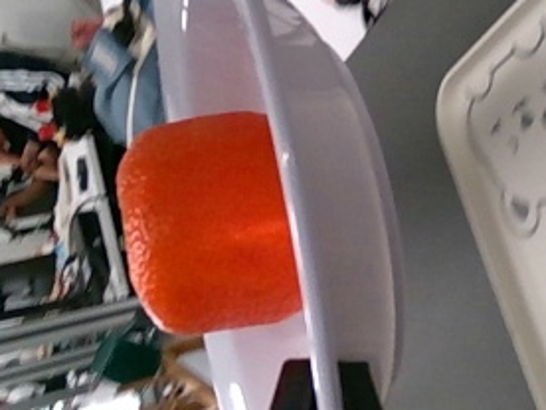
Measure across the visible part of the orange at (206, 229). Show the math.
Actual size ~ 5.8 cm
Opposite edges: (188, 120), (223, 329)
Size in the image = sqrt((223 - 188)**2 + (329 - 120)**2) = 212 px
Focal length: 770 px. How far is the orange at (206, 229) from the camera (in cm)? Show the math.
Depth = focal length * actual size / size in the image = 770 * 5.8 / 212 = 21.1 cm
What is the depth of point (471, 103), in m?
0.48
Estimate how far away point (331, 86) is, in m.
0.16
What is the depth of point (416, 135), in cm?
54.1
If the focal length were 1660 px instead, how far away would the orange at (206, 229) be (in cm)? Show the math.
Depth = focal length * actual size / size in the image = 1660 * 5.8 / 212 = 45.4 cm
